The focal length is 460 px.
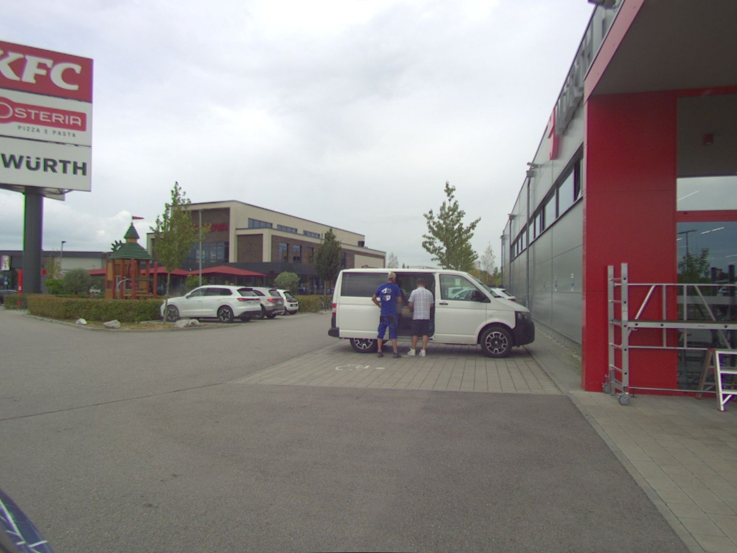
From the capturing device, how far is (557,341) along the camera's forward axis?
1300 cm

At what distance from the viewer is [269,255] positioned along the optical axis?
4109 centimetres

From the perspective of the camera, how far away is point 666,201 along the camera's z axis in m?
6.12

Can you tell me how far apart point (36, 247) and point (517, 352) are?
39.1m

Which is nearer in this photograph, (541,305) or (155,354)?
(155,354)

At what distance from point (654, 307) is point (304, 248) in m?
41.8

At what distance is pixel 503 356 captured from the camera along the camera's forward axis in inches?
393

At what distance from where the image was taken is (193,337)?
49.4ft

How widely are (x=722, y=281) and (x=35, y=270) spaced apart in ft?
141

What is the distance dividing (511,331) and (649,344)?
4.19 m

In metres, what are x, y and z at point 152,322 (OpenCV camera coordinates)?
(-10.17, 2.11, 21.52)

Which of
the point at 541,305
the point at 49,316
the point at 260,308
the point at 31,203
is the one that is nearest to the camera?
the point at 541,305

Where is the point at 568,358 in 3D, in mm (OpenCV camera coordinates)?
(4211, 1682, 9722)

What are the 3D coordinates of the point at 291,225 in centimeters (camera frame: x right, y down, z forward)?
(-855, -551, 5087)

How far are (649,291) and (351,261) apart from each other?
167ft

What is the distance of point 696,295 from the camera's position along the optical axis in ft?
20.0

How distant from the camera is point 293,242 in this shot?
4458 cm

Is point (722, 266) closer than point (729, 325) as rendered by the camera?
No

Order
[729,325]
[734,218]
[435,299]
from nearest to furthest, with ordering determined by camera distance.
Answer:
[729,325], [734,218], [435,299]

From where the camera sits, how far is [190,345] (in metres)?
12.4

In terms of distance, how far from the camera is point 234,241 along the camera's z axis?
138ft

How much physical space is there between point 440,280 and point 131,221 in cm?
2120

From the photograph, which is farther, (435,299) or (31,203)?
(31,203)
